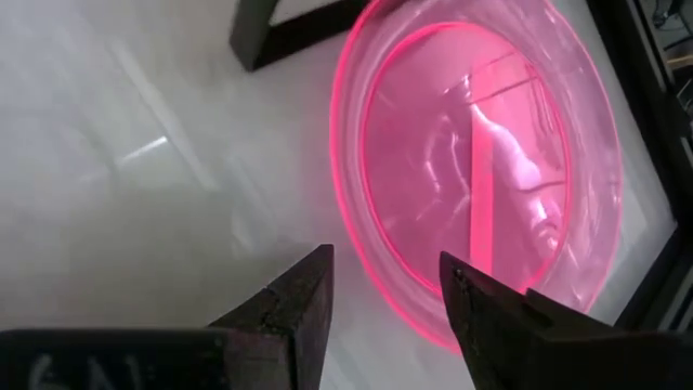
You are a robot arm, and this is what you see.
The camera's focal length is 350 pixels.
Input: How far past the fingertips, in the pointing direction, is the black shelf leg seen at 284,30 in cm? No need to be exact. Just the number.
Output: 3
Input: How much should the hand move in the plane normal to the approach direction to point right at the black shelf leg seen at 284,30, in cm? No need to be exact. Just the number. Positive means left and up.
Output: (3, 7)
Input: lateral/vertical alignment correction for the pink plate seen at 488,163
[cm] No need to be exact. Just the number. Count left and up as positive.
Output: (-5, 2)
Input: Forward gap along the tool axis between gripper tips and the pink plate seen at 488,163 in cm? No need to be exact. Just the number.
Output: 5
